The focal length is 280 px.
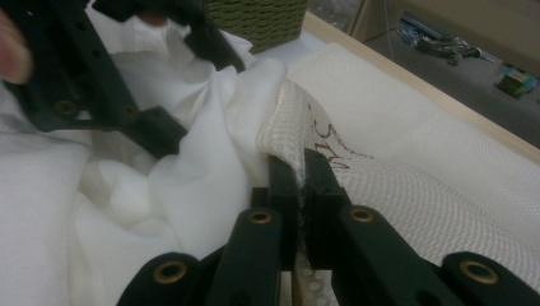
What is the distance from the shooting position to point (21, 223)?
10.1cm

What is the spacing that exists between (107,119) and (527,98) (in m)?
2.034

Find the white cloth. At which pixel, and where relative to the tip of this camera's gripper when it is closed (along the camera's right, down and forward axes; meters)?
(129,191), offset (-0.072, 0.011, 0.011)

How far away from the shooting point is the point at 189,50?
6.84 inches

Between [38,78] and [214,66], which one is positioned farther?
[214,66]

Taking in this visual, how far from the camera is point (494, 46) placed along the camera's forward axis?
1108 millimetres

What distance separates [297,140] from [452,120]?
1.021ft

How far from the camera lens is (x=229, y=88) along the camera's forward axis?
136 mm

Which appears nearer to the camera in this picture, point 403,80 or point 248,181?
point 248,181

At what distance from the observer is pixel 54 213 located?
4.29 inches

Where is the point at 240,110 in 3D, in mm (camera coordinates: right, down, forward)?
(-13, -19, 125)

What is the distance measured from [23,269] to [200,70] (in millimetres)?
127

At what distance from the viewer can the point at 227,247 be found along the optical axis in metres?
0.058

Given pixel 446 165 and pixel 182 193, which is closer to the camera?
pixel 182 193

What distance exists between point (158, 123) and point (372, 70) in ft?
1.075

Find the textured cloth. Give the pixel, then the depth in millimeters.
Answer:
(409, 145), 297 millimeters

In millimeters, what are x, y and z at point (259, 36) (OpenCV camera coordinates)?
(-14, -151, 359)

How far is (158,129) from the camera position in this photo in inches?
4.85

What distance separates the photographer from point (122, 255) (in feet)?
0.345
